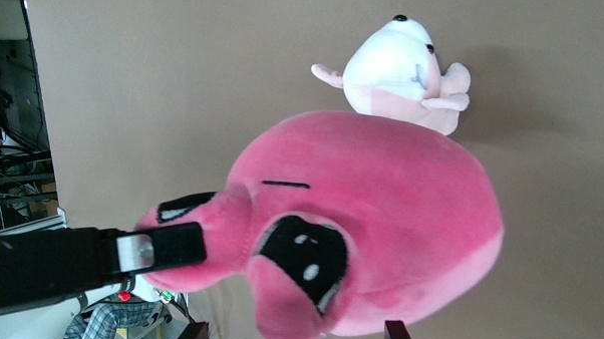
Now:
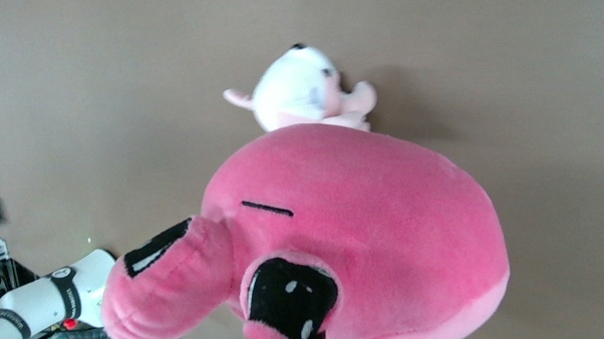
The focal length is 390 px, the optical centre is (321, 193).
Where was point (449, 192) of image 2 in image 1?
moved
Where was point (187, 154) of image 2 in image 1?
[251, 134]
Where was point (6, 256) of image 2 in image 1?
[64, 225]
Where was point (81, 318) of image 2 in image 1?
[134, 291]
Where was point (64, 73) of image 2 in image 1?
[131, 47]
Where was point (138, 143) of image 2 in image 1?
[201, 121]
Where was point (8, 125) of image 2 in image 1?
[74, 98]
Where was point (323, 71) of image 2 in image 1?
[427, 46]
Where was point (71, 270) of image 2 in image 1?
hidden
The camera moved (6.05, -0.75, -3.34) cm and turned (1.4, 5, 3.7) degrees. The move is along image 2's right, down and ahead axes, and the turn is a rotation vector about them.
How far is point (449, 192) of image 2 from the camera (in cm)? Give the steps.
Match in image 1: it moved, so can't triangulate
Depth: about 17.0 cm
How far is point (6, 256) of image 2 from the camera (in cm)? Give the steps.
Match in image 1: (64, 225)
Lens distortion: small
With the camera's turn undone = (64, 225) rotated by (-1.4, -5, -3.7) degrees = (14, 256)
Parallax in x = 14 - 6 = 8 px, too small to triangulate
Depth: about 140.2 cm
